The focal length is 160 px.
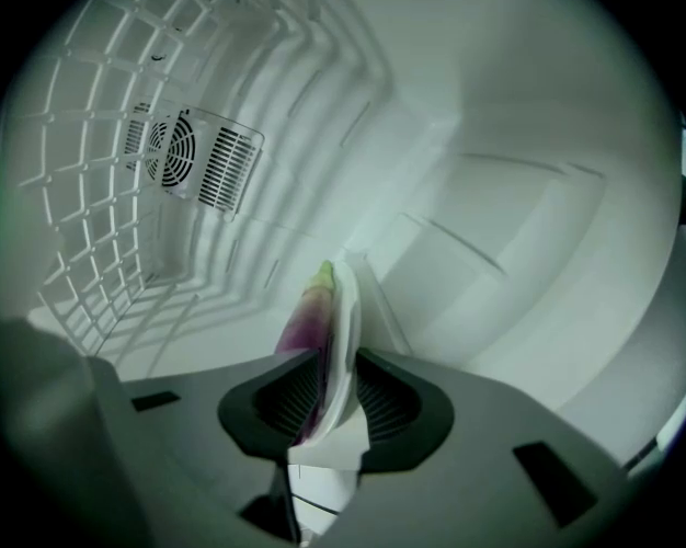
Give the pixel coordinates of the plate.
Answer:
(346,318)

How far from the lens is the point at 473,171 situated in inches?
3.56

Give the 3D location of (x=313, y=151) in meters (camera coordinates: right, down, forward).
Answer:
(-0.030, -0.127, 0.148)

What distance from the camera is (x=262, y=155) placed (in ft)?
0.462

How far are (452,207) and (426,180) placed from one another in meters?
0.049

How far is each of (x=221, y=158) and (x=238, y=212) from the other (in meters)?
0.064

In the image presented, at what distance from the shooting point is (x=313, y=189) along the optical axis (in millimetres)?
170

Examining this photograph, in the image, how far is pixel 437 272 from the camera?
0.095m

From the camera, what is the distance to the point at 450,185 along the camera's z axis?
0.107 meters

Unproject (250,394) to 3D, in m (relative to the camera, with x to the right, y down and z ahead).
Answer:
(-0.036, 0.047, 0.051)

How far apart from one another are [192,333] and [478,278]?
0.930 ft

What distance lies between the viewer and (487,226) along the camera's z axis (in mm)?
75

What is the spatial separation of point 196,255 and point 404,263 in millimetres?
263

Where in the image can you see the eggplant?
[310, 314]

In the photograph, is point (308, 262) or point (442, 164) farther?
point (308, 262)

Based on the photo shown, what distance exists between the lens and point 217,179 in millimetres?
143

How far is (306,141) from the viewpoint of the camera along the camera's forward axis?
0.141 metres

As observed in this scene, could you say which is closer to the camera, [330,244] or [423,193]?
[423,193]

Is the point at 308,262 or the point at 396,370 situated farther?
the point at 308,262
